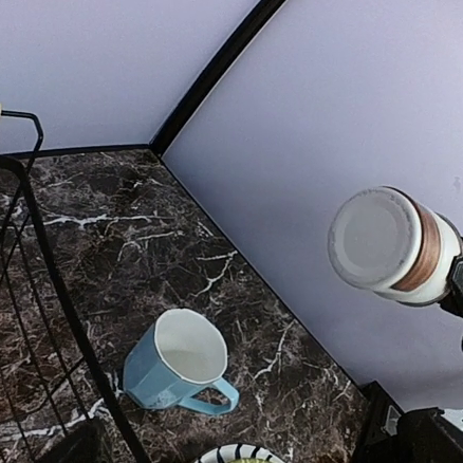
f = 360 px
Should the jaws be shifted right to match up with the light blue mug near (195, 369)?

No

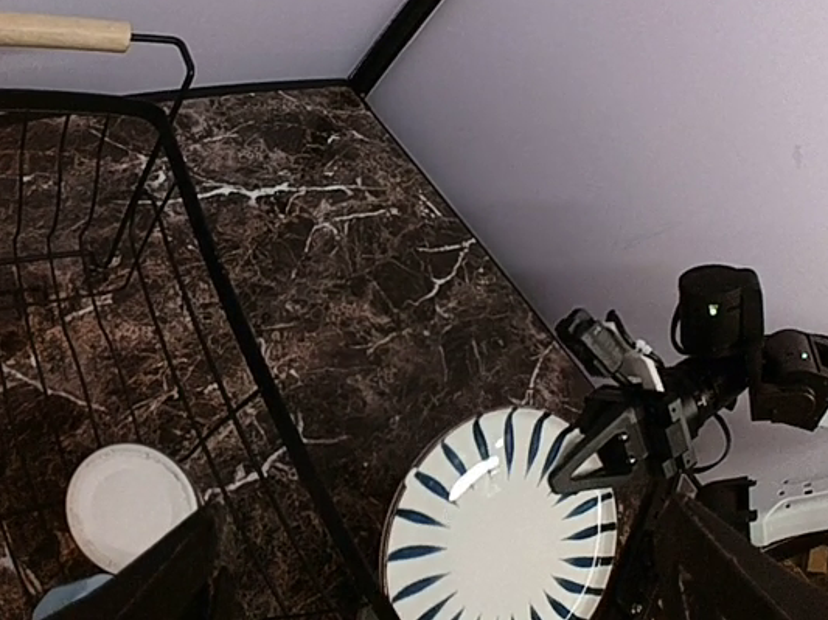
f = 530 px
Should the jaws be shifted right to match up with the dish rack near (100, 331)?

No

